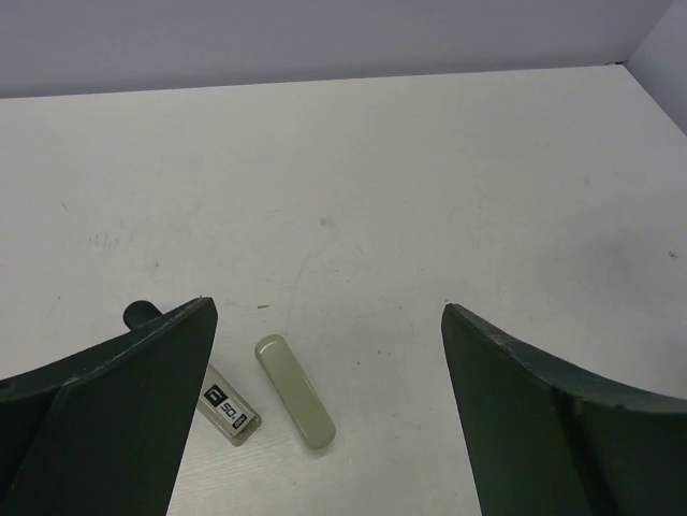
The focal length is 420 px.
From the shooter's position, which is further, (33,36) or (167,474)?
(33,36)

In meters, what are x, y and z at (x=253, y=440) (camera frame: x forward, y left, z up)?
(0.372, 0.077, -0.157)

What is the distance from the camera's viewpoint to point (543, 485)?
0.074 meters

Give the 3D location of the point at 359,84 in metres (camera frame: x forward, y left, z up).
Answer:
(0.641, -0.027, 0.271)

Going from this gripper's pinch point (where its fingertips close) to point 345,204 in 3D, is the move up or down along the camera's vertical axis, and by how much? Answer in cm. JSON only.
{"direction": "up", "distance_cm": 8.8}

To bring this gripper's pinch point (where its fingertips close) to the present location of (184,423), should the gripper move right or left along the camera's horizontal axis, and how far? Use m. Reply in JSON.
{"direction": "left", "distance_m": 0.041}

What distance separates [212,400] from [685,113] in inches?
33.62

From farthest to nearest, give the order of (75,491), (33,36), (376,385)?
(33,36) → (376,385) → (75,491)

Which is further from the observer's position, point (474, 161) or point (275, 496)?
point (474, 161)

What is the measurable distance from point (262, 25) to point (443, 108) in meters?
0.285

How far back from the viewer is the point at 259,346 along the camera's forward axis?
0.366 m

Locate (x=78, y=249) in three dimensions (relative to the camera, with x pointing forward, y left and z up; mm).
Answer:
(445, 279, 14)

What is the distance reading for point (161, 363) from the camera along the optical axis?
108 millimetres

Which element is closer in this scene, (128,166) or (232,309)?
(232,309)

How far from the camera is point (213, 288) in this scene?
0.441 m

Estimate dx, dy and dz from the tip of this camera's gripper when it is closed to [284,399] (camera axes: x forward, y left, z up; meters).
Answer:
(0.202, 0.042, -0.096)

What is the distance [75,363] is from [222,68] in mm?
607

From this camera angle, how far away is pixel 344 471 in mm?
368

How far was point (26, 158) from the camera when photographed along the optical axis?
1.630ft

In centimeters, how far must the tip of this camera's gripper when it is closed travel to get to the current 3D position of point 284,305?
29.8

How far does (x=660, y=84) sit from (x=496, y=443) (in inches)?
35.52

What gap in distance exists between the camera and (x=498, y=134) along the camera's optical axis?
0.620 m

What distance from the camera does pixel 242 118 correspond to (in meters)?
0.573

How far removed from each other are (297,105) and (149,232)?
27.6 centimetres

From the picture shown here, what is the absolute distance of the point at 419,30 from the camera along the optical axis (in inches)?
24.76

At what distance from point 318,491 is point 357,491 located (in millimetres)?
34

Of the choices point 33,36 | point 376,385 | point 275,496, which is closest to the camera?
point 275,496
